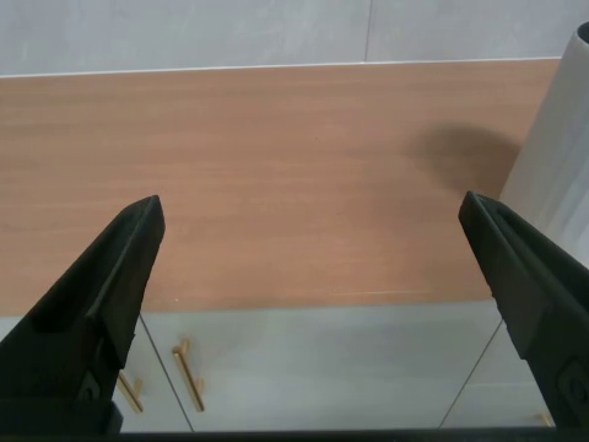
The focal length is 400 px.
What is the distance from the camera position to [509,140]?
0.61 m

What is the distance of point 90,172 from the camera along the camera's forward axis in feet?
1.79

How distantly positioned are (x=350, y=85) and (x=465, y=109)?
21.5cm

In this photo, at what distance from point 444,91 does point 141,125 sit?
1.794 ft

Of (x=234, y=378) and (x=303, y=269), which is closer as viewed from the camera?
(x=303, y=269)

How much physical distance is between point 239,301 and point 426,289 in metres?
0.18

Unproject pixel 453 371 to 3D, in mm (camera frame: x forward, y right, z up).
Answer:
(551, 218, -207)

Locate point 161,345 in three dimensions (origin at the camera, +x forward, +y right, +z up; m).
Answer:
(0.439, -0.148, -0.138)

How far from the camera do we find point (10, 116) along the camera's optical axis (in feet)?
2.25

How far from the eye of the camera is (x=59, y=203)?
49.7 cm

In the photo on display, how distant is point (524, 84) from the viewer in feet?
2.57

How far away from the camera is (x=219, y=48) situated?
81.8 cm

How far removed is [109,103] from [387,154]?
1.641 ft

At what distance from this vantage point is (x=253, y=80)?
79.1 cm

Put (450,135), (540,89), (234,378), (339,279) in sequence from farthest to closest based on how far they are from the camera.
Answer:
(540,89) → (450,135) → (234,378) → (339,279)

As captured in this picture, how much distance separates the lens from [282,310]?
39.4cm

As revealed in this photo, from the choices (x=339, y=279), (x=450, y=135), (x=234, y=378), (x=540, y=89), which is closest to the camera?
(x=339, y=279)

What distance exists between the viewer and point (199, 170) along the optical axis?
0.55m

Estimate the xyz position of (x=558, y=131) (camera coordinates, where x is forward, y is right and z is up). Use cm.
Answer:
(37.6, 24.7, 8.3)

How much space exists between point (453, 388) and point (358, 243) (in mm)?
324

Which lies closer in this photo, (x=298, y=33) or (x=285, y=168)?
(x=285, y=168)

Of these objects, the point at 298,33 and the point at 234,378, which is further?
the point at 298,33

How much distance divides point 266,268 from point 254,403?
0.28m
